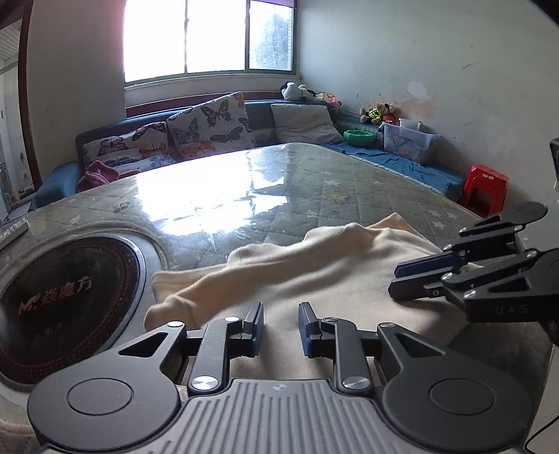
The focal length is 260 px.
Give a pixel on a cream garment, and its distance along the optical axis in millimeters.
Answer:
[332, 265], 208 millimeters

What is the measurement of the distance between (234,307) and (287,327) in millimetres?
38

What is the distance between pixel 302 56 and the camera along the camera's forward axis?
2.506 metres

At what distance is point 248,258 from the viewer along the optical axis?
0.205 meters

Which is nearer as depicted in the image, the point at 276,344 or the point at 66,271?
the point at 276,344

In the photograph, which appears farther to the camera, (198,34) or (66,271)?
(198,34)

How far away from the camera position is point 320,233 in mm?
232

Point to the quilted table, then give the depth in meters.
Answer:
(314,189), 0.401 meters

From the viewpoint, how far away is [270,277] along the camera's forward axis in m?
0.190

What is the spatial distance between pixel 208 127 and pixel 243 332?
1823 millimetres

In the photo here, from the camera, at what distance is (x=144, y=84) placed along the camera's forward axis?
5.970 ft

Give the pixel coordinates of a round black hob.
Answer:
[59,293]

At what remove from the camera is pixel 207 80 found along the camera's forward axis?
215.4 cm

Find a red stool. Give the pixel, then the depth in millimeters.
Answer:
(486,189), 1259 millimeters

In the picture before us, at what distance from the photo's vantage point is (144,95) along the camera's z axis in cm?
187.2

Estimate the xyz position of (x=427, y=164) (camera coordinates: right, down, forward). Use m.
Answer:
(1.108, -0.607, 1.660)

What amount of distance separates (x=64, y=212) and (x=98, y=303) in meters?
0.292

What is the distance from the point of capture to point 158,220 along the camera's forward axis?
0.314m

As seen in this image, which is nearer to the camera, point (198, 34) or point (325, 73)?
point (198, 34)

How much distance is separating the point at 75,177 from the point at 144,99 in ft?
4.234

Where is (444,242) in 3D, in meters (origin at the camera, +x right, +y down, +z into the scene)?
(0.209, -0.003, 0.284)
